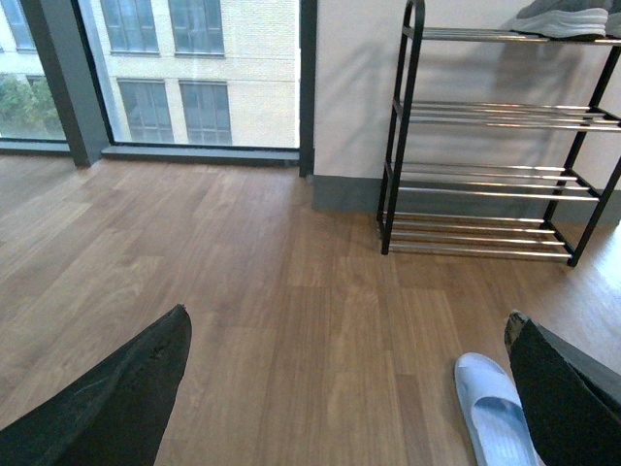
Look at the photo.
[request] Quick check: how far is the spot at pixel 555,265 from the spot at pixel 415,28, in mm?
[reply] Estimated: 671 mm.
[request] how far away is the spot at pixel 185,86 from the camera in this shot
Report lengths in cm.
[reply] The camera is 157.7 cm from the spot at pixel 185,86.
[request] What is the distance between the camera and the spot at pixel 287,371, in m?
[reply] It's 0.690 m away.
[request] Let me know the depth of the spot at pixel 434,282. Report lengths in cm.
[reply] 90.4 cm or so.
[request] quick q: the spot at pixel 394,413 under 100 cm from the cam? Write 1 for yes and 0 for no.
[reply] 1
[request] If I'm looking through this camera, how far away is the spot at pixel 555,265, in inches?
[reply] Depth: 37.9 in.
